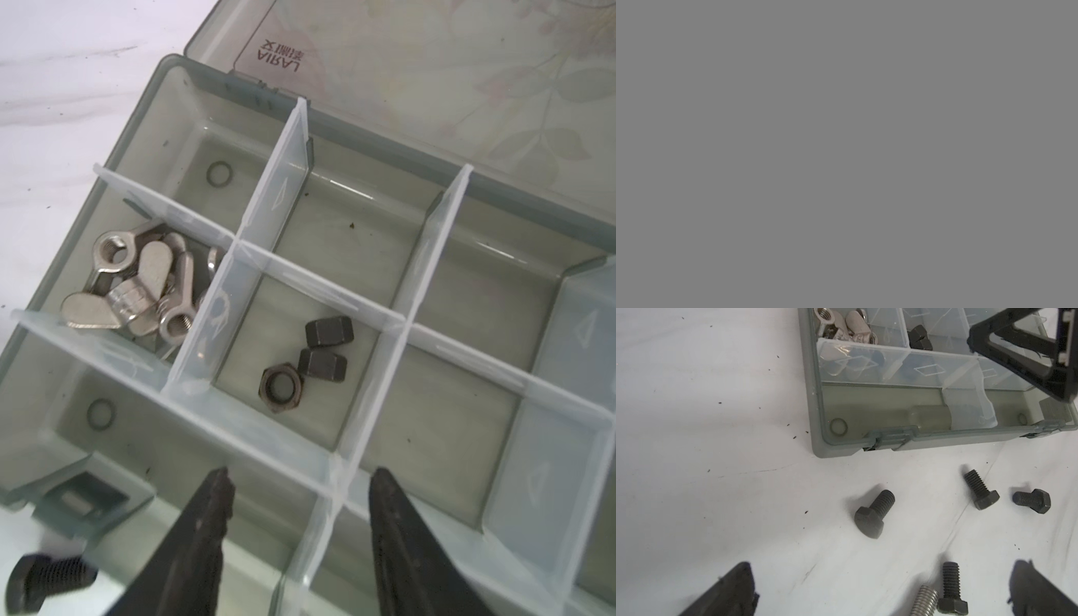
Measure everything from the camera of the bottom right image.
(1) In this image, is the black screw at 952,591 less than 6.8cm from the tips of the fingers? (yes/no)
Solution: no
